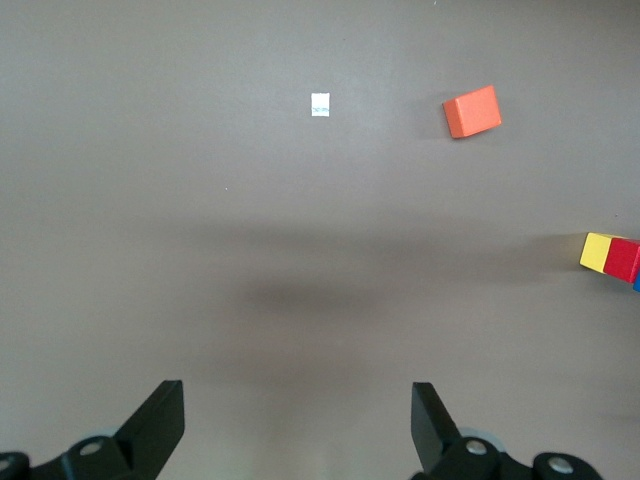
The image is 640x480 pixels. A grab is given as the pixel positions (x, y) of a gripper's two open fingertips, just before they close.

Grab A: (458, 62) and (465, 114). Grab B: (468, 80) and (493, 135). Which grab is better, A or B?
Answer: B

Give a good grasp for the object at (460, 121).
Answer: [[463, 89], [472, 138]]

